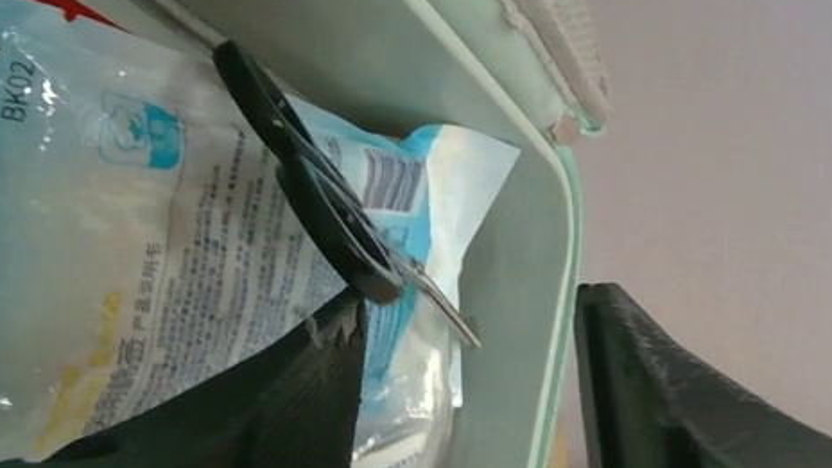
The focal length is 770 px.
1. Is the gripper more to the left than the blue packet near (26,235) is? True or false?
False.
